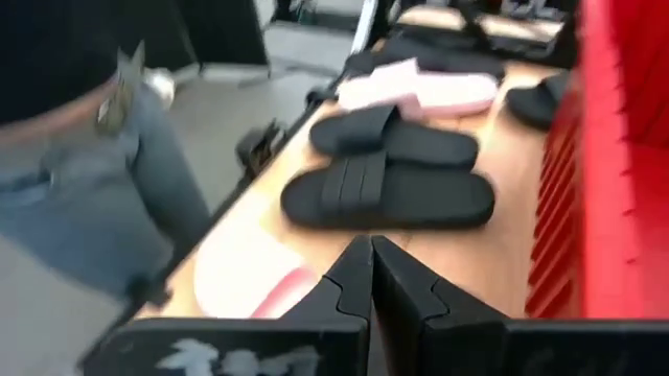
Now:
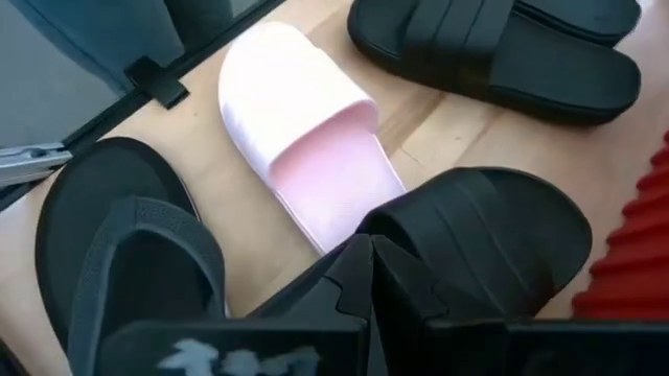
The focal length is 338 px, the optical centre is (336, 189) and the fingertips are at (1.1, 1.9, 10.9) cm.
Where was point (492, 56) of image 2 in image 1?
[382, 202]
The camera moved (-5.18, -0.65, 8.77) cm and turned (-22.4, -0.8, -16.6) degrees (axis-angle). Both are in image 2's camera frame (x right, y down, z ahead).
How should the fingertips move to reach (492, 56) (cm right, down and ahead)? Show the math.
Same point in image 1: (382, 202)
Lens distortion: small
Without the rotation = (382, 202) rotated by (22.4, 0.8, 16.6) degrees = (404, 81)
Parallax in x = 404 − 492 = -88 px
Pixels from centre = 404 − 336 = 68 px
Depth = (focal length × move right − pixels from centre × move ahead) ÷ parallax = (338 × (-5.18) − 68 × 8.77) ÷ (-88) = (-1750.84 − 596.36) ÷ (-88) = -2347.2 ÷ (-88) = 26.7 cm
Right of the camera ≈ 12.5 cm
Down from the camera ≈ -10.6 cm
From the fingertips = (right, down, depth) − fingertips = (12.5, -10.6, 26.7) − (1.1, 1.9, 10.9) = (11.4, -12.5, 15.8) cm
Would closing now pinch that exact spot? no
